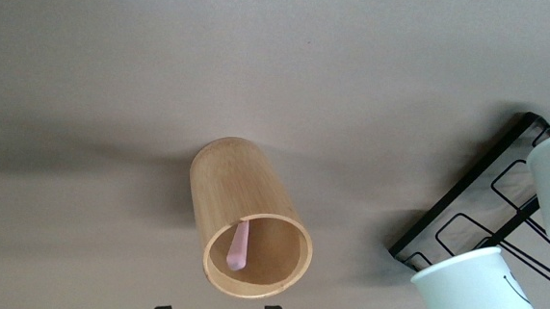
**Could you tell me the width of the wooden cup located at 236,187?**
7.1cm

